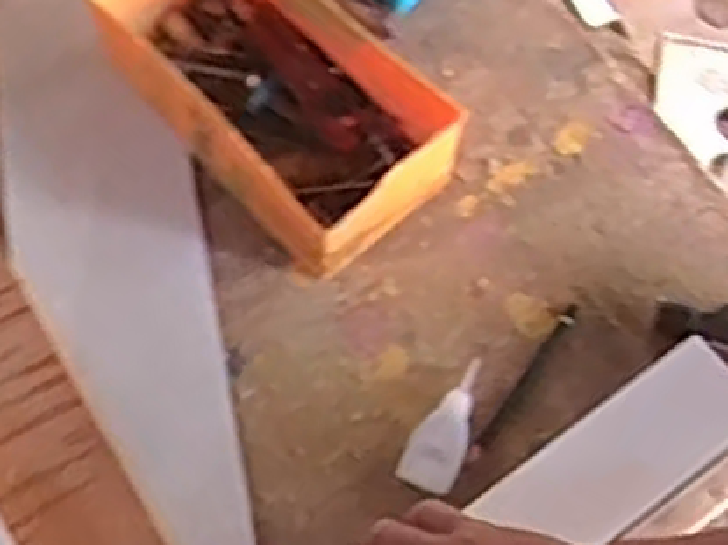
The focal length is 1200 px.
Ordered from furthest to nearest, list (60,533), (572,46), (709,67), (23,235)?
(709,67) → (572,46) → (23,235) → (60,533)

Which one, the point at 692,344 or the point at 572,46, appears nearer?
the point at 692,344

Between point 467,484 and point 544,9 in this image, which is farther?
point 544,9

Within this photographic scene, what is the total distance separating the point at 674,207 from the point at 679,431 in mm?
164

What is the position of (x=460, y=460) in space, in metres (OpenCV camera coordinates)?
(0.055, 0.108, 0.701)

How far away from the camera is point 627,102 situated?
82.5cm

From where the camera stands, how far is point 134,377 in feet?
2.382

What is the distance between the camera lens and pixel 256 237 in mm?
785

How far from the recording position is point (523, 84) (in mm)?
838

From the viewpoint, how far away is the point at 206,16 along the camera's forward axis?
0.829 m

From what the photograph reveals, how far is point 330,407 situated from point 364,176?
0.501ft

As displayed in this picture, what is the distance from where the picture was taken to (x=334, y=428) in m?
0.730

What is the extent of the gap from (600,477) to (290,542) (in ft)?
0.596

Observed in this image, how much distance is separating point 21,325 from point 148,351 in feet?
0.270

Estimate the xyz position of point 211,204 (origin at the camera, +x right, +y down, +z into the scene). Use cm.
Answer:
(-10.1, -4.5, 78.9)

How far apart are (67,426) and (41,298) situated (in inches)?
3.41

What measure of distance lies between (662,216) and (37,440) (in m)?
0.419

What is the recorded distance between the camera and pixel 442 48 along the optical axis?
0.841 meters

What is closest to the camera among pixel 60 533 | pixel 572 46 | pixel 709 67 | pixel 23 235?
pixel 60 533

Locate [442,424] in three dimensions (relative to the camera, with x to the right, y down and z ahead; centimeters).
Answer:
(4.6, 9.0, 71.3)

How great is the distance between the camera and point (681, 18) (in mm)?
1762

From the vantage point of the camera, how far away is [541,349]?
755mm
